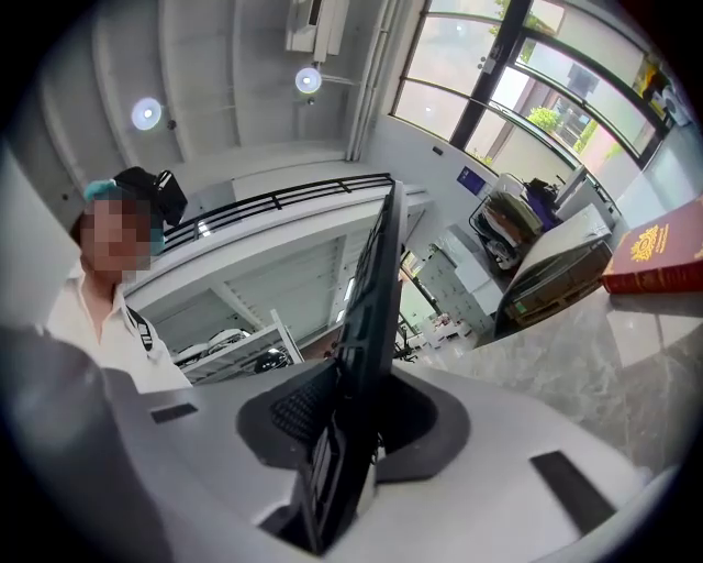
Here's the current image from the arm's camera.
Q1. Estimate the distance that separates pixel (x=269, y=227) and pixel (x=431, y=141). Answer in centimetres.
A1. Just about 310.2 centimetres.

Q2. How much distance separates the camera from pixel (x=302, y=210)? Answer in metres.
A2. Looks like 1.920 metres.

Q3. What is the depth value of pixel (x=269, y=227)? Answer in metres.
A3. Somewhere near 1.772 metres.

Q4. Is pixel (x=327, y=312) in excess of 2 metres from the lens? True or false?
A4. true

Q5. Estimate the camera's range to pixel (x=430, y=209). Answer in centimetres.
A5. 299.4 centimetres from the camera.

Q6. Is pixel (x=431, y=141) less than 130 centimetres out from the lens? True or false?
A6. false

